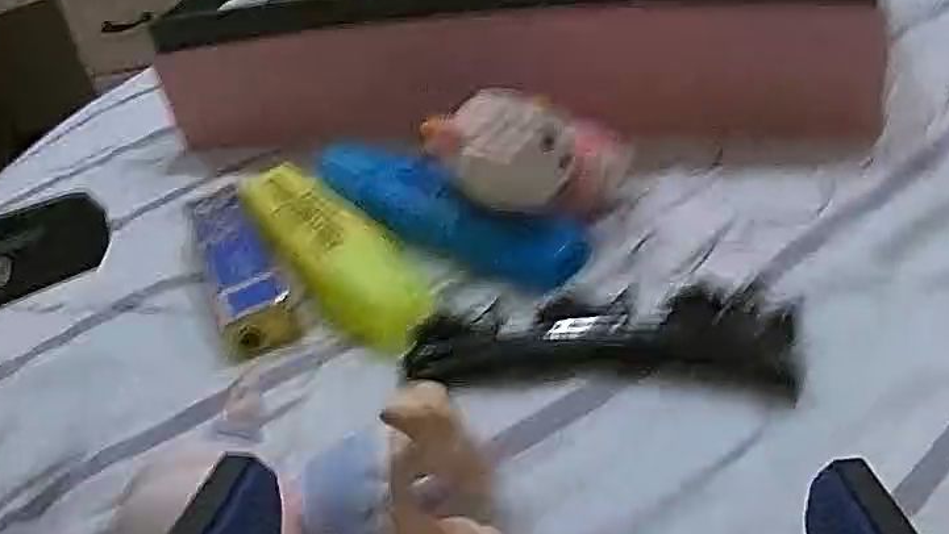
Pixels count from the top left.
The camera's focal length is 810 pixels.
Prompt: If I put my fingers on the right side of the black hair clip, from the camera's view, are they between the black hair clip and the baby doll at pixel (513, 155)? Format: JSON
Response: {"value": "no"}

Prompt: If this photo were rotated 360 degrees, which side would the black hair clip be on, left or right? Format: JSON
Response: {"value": "right"}

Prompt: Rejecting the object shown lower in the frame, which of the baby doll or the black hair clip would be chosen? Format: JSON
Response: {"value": "the baby doll"}

